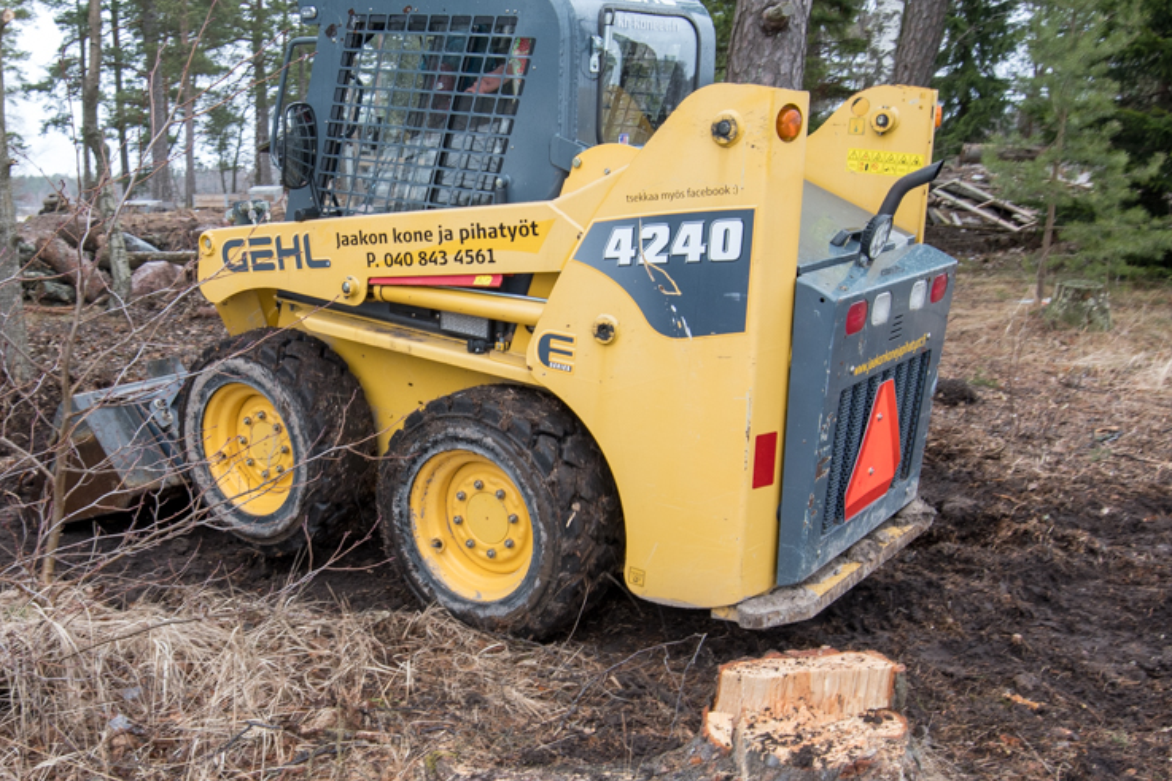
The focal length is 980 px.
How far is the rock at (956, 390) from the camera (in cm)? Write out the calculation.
Edge pixels: (935, 395), (978, 395)
Real span: about 29.9 cm
Apparent span = 978 - 935 = 43 px
Distance = focal length * real span / apparent span = 980 * 29.9 / 43 = 681.4 cm
